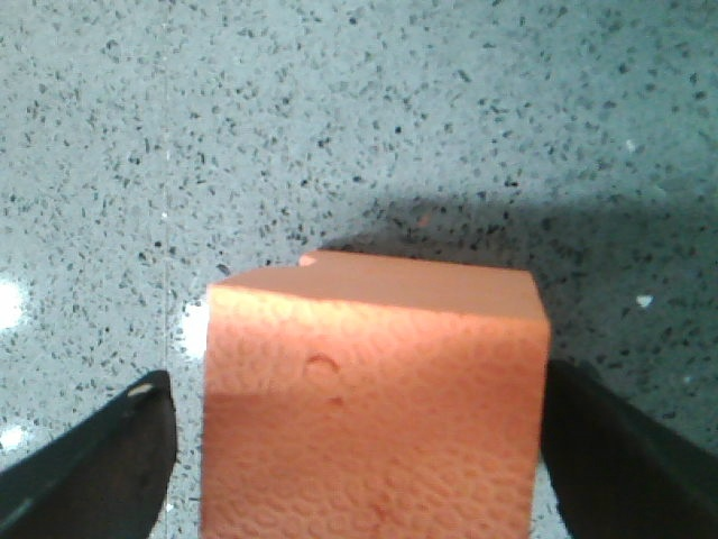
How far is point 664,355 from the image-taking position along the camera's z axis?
0.461 ft

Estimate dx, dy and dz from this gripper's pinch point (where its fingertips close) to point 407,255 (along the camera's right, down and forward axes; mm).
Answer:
(12, -32, 37)

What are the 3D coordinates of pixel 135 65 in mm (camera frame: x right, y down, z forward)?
(-66, -57, 167)

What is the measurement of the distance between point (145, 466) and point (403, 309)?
54 mm

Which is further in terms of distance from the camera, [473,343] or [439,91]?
[439,91]

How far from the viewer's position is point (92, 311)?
0.585 feet

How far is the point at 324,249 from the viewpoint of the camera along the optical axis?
0.520 feet

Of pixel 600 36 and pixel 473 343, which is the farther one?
pixel 600 36

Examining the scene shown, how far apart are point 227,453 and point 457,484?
41 mm

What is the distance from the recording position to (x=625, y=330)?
0.142 m

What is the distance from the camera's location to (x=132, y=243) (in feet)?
0.566

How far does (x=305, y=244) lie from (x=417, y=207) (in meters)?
0.034

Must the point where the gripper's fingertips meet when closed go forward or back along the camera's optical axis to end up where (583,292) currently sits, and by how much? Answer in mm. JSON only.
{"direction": "forward", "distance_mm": 27}

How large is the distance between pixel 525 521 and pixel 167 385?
2.74 inches

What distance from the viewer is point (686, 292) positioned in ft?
0.453

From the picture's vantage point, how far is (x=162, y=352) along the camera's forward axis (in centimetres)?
17.4

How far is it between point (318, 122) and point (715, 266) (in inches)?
4.25

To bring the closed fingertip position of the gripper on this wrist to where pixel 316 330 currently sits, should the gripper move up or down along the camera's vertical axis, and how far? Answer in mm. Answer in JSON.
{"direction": "up", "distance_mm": 19}

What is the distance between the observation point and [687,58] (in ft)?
0.437

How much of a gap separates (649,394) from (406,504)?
0.268ft

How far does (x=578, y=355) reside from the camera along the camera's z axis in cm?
14.5

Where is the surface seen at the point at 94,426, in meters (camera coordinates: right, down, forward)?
(-0.042, 0.027, 0.089)

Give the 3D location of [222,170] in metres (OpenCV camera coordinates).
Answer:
(-0.039, -0.025, 0.164)

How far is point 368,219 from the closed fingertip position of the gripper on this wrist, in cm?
5.7
